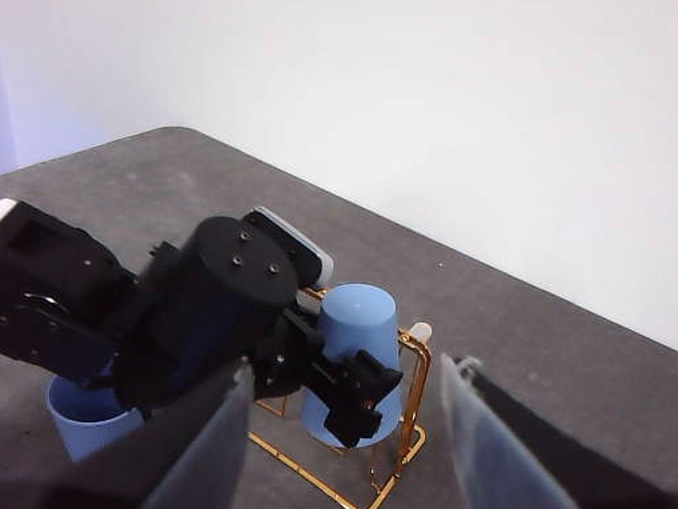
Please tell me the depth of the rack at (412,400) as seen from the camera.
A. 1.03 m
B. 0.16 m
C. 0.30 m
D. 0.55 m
D
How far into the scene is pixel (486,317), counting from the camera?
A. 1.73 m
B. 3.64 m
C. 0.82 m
C
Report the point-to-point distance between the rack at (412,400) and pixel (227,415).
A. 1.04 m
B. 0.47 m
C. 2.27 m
B
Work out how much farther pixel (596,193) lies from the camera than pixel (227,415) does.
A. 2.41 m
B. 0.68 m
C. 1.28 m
B
